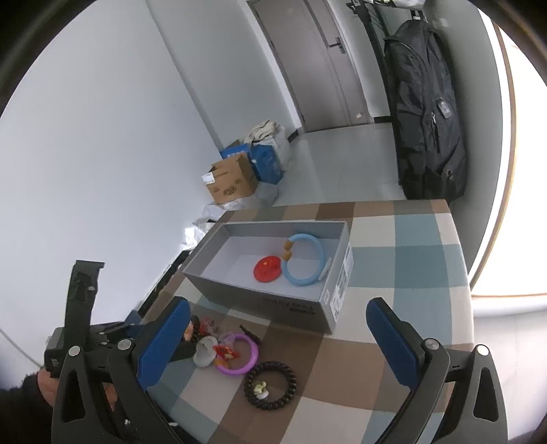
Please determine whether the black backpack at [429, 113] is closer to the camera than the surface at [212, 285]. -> No.
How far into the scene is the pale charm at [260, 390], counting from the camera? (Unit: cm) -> Around 15.4 cm.
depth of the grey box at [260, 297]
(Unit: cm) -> Around 18.4 cm.
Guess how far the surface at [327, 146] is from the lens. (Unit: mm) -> Around 1786 mm.
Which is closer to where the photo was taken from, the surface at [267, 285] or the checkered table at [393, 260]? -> The checkered table at [393, 260].
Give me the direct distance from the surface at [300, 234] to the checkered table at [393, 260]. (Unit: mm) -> Around 114 mm.
